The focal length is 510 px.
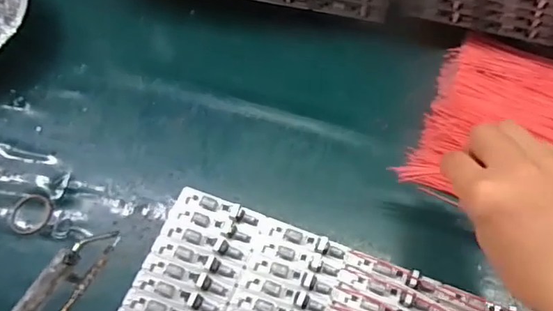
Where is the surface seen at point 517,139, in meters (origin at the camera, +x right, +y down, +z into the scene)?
(0.145, -0.009, 0.292)

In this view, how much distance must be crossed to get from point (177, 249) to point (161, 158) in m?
0.084

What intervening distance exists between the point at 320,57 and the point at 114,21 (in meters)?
0.201

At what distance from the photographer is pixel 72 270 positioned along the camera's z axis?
32.1 cm

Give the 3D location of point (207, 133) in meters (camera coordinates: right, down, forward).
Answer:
(-0.059, -0.019, 0.455)

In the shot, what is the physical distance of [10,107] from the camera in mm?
480

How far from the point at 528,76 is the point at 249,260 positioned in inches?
11.61

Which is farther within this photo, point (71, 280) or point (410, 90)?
point (410, 90)

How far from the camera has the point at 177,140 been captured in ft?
1.488

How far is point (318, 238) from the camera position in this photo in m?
0.402

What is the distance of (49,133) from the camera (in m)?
0.467

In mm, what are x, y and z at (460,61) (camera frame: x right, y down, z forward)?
(168, -86, 449)

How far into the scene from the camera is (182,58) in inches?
19.20

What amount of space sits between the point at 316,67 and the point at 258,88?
0.199ft

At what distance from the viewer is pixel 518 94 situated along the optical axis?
16.78 inches

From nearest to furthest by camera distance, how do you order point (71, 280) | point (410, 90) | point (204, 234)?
point (71, 280) < point (204, 234) < point (410, 90)

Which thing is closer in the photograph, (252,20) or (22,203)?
(22,203)

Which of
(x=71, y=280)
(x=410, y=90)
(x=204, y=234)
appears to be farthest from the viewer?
(x=410, y=90)

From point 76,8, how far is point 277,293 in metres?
0.343

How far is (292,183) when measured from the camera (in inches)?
16.89

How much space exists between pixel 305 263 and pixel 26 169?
0.821ft

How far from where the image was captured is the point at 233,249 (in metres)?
0.400

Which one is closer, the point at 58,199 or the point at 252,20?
the point at 58,199
